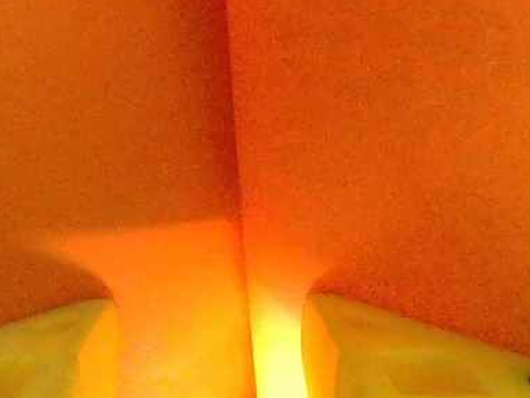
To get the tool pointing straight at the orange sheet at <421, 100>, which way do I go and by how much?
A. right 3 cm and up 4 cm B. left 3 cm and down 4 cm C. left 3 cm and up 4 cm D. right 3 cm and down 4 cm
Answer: A
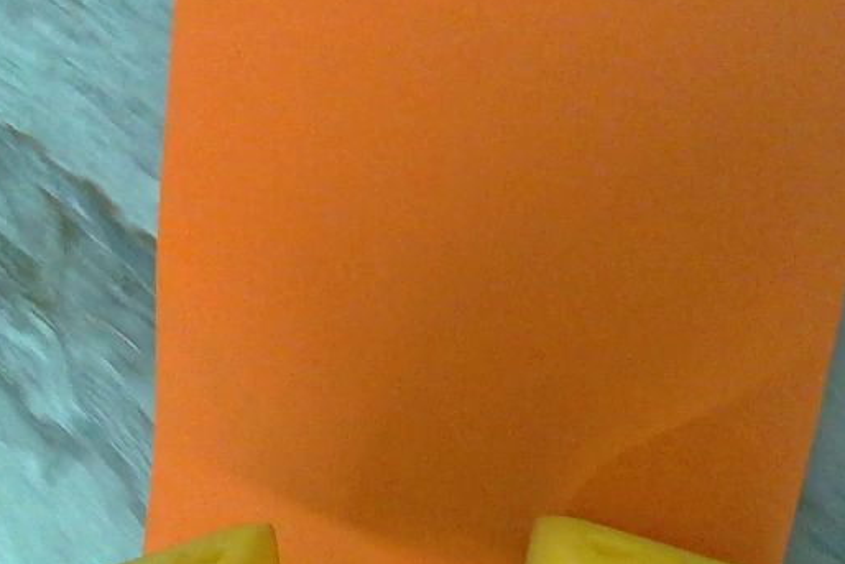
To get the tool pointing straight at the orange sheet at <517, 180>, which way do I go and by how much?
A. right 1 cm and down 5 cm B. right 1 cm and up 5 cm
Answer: B
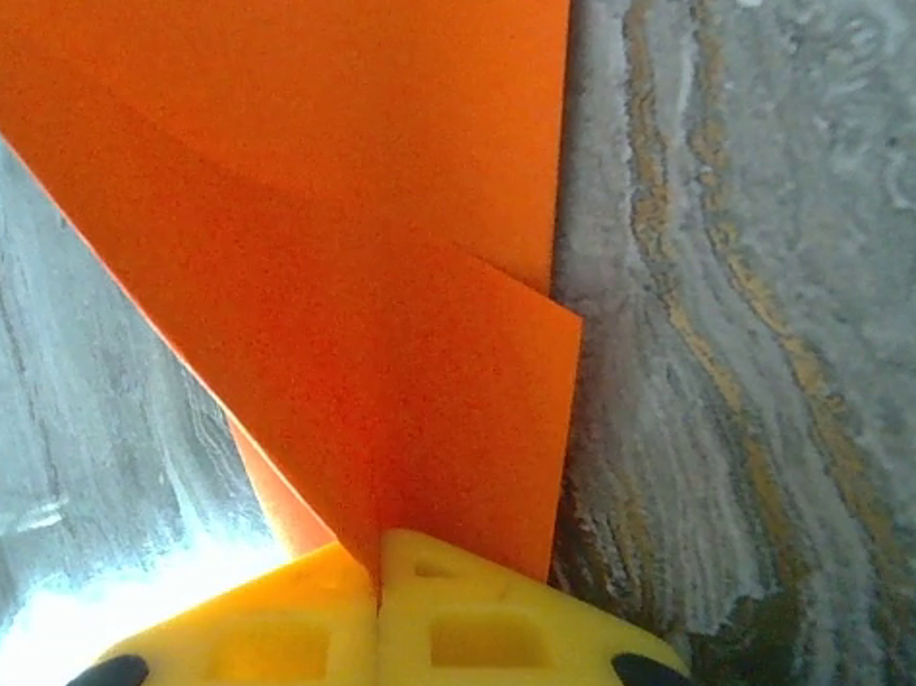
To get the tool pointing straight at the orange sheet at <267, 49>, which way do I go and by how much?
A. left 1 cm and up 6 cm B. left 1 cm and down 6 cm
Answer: A
